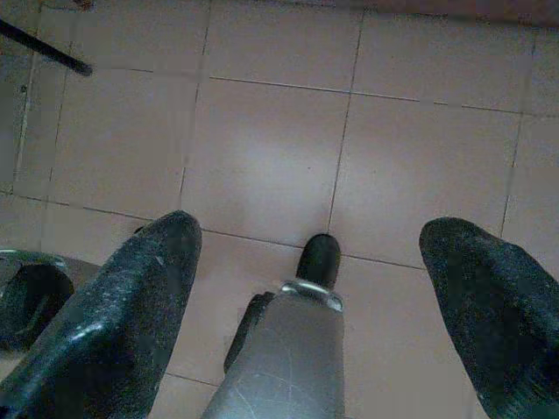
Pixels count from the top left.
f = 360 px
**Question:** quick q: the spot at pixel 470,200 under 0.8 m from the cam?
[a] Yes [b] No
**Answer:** a

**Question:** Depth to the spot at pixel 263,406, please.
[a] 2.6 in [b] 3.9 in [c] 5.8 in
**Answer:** c

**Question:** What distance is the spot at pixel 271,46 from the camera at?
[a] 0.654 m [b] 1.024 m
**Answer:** a

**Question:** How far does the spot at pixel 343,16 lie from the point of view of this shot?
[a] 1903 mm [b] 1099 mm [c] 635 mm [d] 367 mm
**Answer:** c

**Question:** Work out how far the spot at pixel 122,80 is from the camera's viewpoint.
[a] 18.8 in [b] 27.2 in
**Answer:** b

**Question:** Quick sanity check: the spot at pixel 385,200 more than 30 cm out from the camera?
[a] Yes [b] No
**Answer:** a

